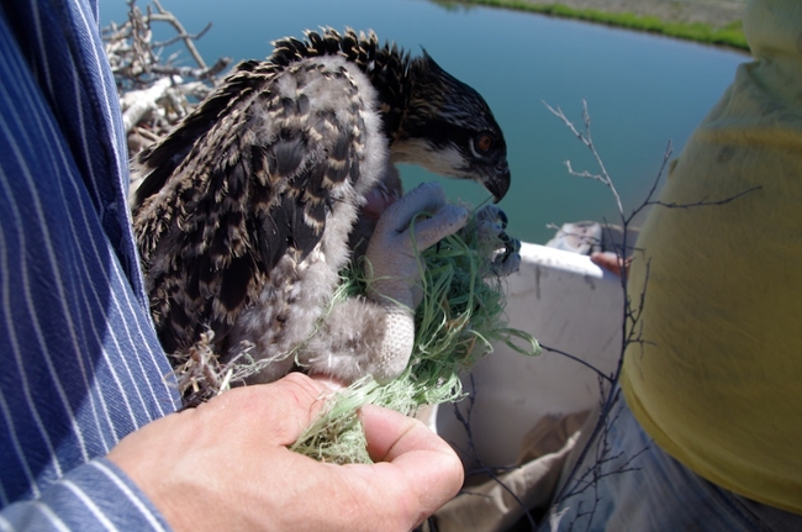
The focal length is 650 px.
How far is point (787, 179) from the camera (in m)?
0.47
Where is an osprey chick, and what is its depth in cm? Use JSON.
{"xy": [306, 203], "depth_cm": 42.4}
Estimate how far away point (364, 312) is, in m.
0.42
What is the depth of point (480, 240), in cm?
47.5
